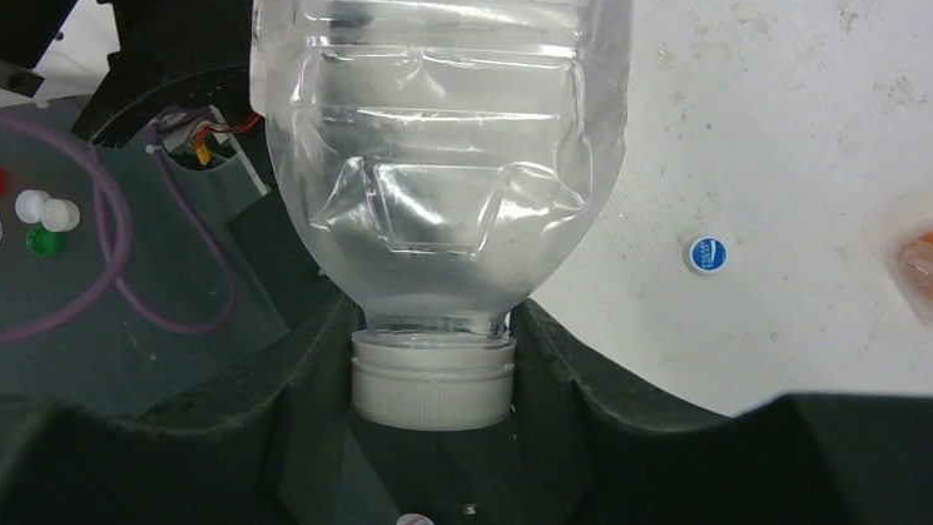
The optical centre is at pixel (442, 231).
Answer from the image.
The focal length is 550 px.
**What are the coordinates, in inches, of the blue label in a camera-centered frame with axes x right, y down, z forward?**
(8.1, 0.6, 16.4)

